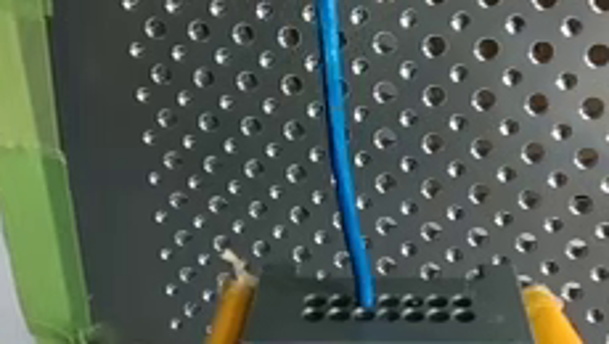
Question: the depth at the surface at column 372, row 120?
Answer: 0.323 metres

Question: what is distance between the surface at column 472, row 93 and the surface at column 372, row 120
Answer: 0.043 metres

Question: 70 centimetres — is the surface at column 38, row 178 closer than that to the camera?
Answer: yep

